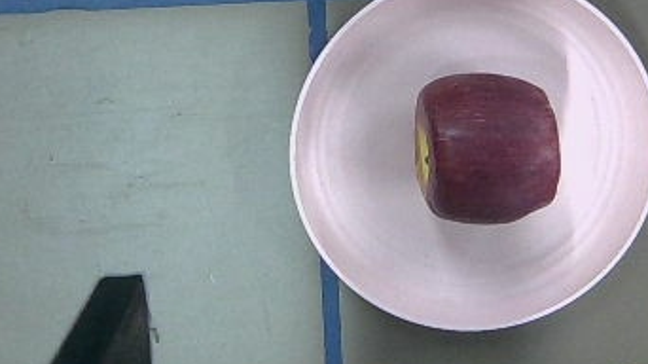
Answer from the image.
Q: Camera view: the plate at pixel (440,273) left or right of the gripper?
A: Right.
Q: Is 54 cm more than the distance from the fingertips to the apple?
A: Yes.
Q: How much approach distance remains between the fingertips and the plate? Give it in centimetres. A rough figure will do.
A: Roughly 32 cm.
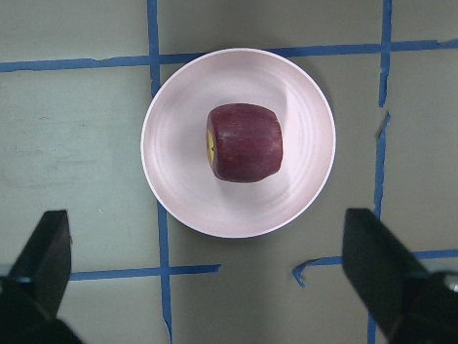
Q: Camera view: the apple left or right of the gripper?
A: Right.
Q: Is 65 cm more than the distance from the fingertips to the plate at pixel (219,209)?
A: Yes.
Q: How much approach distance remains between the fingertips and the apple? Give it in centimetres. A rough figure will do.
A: Roughly 25 cm.
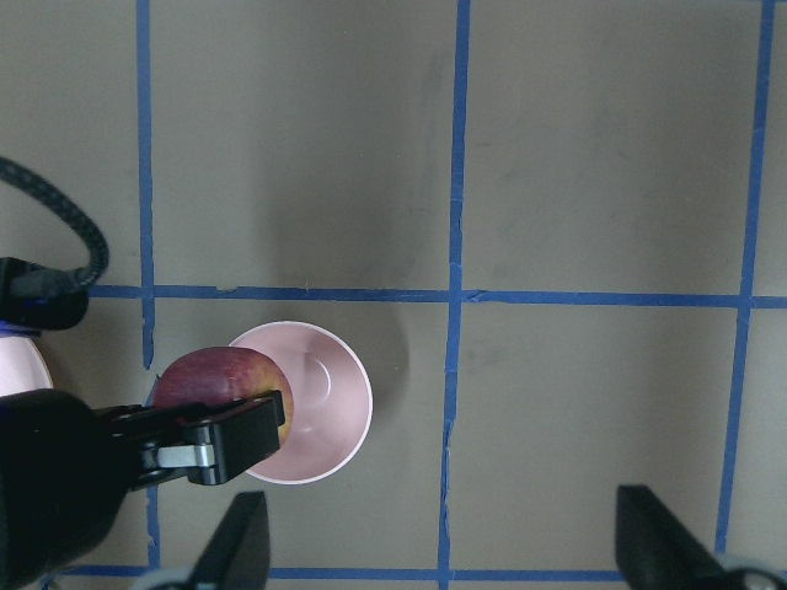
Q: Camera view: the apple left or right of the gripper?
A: Left.
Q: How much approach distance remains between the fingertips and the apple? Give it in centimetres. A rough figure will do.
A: Roughly 17 cm.
